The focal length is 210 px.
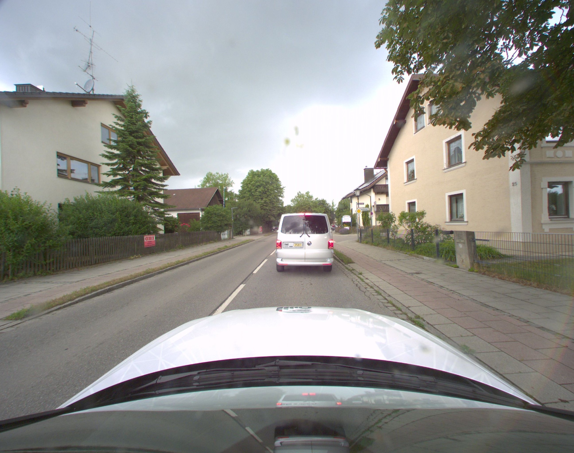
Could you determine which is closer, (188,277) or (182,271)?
(188,277)

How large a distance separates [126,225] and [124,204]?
98 centimetres

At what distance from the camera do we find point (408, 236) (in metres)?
10.2

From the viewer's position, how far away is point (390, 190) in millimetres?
17158

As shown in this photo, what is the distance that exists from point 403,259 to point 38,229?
479 inches

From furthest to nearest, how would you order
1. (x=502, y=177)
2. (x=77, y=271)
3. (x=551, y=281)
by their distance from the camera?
(x=502, y=177)
(x=77, y=271)
(x=551, y=281)

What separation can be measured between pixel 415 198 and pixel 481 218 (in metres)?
4.85

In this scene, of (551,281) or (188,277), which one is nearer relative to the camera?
(551,281)

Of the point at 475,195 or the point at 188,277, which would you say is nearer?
the point at 188,277

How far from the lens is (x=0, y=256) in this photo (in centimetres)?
585

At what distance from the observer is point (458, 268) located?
6518mm

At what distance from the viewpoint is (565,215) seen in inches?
319

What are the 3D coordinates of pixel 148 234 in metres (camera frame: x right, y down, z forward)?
(-7.94, 0.51, 11.98)

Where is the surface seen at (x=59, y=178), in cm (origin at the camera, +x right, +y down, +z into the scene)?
(-1212, -244, 1125)

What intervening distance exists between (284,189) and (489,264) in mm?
47295

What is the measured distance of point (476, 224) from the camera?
974cm

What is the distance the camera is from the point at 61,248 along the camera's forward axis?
22.4 ft

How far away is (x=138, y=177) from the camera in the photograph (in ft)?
42.1

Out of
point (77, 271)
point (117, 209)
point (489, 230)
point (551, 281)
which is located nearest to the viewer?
point (551, 281)

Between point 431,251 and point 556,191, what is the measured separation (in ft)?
18.3

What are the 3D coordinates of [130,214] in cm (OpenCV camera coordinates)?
(-803, -56, 1078)

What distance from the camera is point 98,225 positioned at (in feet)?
32.5

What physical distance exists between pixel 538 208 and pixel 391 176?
9600 millimetres
